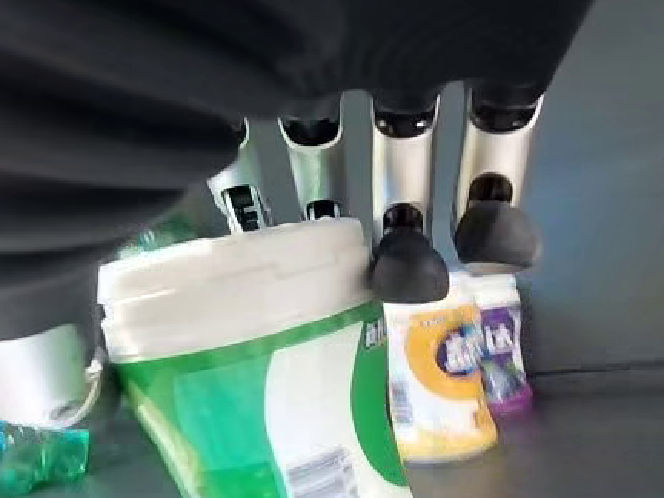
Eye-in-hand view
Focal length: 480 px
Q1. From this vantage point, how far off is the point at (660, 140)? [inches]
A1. 11.3in

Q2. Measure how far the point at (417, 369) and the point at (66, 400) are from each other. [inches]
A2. 6.5in

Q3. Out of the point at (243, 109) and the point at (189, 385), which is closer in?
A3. The point at (243, 109)

